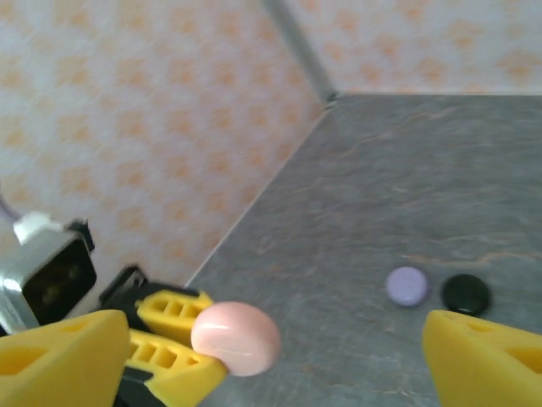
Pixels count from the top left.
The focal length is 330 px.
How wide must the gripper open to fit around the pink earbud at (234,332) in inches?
1.8
